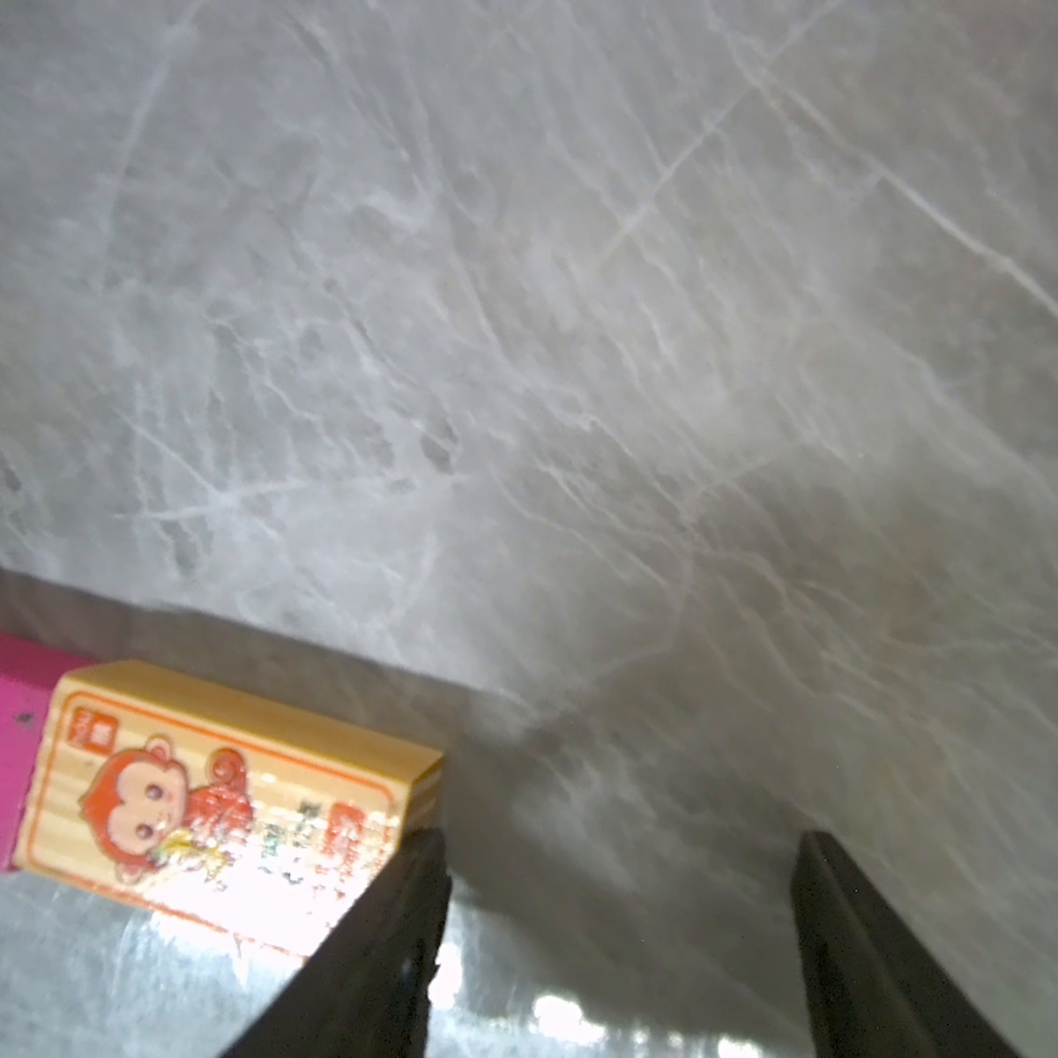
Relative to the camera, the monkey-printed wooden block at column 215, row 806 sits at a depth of 9 cm.
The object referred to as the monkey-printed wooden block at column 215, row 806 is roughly 6 cm long.
